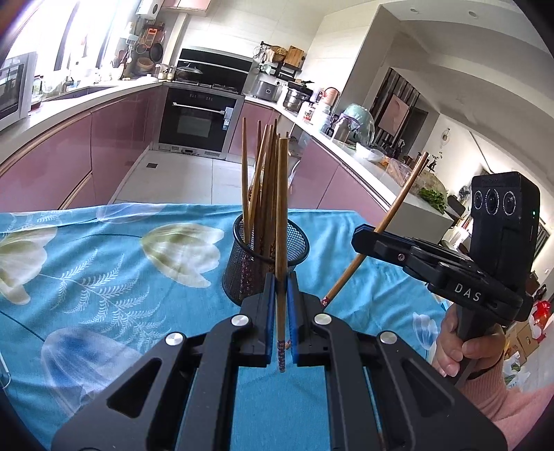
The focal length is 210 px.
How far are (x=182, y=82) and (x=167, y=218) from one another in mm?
2159

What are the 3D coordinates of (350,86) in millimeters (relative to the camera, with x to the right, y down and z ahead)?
(598, -1158, 1453)

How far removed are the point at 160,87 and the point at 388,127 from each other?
3.508m

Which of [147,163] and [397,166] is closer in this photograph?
[397,166]

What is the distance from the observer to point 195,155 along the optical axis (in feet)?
7.172

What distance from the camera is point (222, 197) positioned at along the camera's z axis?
1.737 meters

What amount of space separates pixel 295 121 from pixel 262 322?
5.445 feet

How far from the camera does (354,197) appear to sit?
2.917 ft

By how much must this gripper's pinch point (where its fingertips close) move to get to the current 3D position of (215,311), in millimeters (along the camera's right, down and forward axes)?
(-77, 71, 105)

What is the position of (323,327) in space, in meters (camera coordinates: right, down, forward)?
(0.017, 0.039, 0.073)

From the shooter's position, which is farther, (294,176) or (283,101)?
(283,101)

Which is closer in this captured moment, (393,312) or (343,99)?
(393,312)

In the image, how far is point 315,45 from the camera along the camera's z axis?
192.9 cm

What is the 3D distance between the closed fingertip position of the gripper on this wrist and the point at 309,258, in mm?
250

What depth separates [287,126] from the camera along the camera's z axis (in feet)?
5.728

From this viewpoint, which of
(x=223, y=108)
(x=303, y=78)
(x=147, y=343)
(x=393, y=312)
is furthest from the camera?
(x=303, y=78)

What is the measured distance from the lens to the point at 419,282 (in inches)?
17.10

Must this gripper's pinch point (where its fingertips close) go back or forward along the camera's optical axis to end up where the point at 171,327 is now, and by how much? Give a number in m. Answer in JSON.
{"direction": "forward", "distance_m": 0.065}

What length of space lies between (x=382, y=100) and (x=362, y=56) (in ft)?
6.442

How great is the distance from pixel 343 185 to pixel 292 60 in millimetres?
2222

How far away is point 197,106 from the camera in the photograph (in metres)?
1.829

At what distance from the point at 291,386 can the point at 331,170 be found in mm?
1029

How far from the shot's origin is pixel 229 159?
233.3cm

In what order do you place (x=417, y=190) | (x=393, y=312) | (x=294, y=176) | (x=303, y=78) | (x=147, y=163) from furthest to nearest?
(x=303, y=78) > (x=147, y=163) > (x=294, y=176) > (x=417, y=190) > (x=393, y=312)

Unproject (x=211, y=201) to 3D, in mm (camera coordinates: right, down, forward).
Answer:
(-545, -184, 1654)

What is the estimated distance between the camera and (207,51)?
5.739 feet

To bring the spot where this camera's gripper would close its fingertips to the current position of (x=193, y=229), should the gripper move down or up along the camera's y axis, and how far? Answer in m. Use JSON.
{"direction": "up", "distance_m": 0.026}
